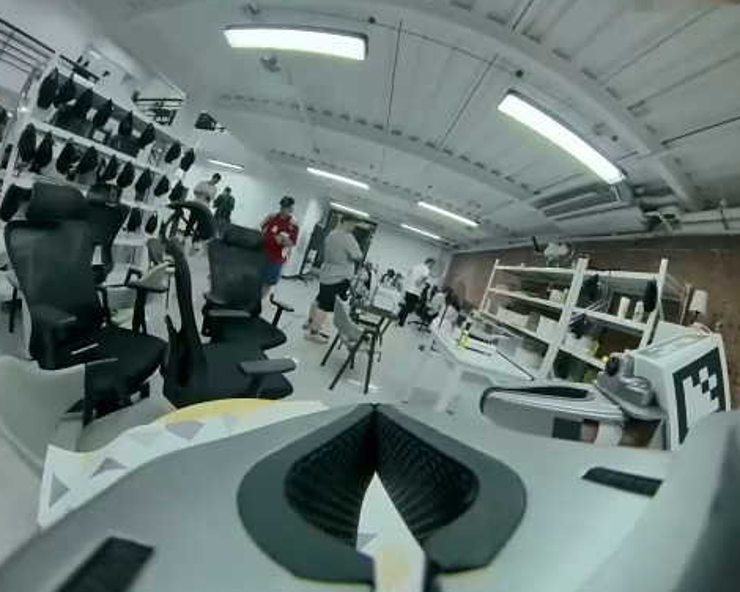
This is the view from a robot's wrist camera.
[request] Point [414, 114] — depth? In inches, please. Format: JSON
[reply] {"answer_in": 88.4}
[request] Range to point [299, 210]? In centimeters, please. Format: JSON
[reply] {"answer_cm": 511.0}
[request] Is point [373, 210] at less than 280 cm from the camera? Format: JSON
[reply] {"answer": false}
